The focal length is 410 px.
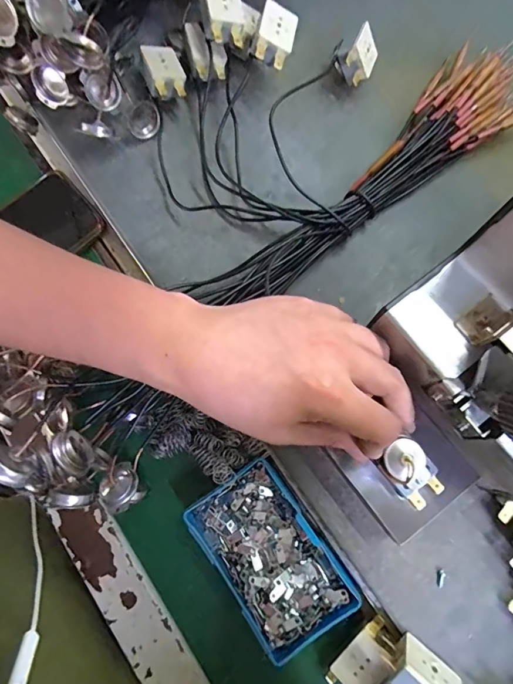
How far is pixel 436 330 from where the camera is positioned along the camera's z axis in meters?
0.222

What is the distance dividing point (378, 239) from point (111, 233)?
0.739 feet

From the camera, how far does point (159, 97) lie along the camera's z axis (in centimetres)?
33.0

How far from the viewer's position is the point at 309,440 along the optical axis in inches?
9.32

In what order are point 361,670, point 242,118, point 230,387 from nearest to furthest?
point 230,387 < point 361,670 < point 242,118

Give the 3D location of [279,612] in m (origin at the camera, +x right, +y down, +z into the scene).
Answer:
(0.015, 0.184, 0.277)

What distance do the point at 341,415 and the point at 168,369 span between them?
0.297ft

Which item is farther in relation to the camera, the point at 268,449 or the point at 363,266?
the point at 363,266

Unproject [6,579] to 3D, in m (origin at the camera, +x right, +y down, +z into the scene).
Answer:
(-0.174, 0.166, 0.284)

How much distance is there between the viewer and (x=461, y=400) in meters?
0.216

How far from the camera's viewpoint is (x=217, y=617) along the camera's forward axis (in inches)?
12.04

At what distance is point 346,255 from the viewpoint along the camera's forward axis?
0.319 m

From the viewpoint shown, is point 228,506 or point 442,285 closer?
point 442,285

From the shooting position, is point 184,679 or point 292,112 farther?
point 292,112

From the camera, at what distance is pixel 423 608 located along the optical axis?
0.856ft

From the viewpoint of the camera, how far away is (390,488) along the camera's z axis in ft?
0.837

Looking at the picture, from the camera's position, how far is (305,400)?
0.200m

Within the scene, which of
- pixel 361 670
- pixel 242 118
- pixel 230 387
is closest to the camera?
pixel 230 387

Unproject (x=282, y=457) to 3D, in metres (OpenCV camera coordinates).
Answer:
(0.018, 0.082, 0.289)

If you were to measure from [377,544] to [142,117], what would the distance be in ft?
1.210

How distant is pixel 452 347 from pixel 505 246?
6.1 cm

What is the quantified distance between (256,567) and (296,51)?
0.419m

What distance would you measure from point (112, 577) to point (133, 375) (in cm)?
18.4
